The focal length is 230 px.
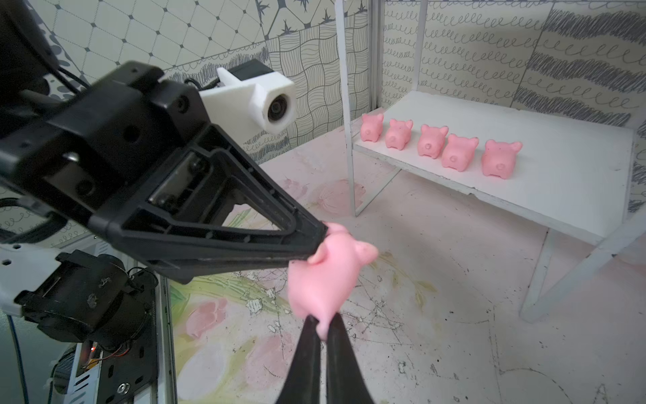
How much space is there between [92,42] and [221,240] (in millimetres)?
537

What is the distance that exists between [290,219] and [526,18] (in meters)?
0.558

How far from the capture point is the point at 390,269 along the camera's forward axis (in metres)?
0.374

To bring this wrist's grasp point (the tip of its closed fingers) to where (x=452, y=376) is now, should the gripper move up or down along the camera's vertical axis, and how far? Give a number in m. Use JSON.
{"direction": "down", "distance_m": 0.150}

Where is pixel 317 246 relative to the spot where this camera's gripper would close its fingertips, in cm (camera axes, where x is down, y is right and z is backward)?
(-3.0, -0.2, -0.7)

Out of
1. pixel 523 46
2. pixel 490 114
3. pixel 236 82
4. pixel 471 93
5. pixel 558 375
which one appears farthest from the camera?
pixel 471 93

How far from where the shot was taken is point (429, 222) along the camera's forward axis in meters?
0.426

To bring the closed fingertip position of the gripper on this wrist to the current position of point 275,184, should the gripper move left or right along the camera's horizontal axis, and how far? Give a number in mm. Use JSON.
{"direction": "left", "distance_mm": 23}

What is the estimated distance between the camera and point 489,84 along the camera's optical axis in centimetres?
48.2

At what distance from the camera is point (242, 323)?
350 mm

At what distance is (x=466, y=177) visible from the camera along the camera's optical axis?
263 mm

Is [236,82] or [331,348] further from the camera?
[236,82]

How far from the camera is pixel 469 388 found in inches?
10.35

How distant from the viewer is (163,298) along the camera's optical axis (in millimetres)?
399

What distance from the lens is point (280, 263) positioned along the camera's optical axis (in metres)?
0.107

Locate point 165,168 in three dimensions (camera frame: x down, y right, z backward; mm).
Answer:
(-12, -69, -100)

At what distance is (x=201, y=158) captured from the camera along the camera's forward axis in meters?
0.110

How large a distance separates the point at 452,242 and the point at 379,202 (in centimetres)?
14.9

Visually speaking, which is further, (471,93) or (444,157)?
(471,93)

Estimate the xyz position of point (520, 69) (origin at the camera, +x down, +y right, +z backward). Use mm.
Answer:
(-227, 381, -428)

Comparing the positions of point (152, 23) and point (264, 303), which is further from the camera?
point (152, 23)

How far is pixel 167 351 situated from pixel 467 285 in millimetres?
459

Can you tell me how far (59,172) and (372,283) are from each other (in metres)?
0.360

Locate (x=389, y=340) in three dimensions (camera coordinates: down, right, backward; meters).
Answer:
(0.180, 0.095, -0.306)

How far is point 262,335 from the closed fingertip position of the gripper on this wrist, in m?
0.289

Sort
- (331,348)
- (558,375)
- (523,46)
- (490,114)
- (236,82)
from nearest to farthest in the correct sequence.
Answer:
(331,348)
(236,82)
(558,375)
(490,114)
(523,46)
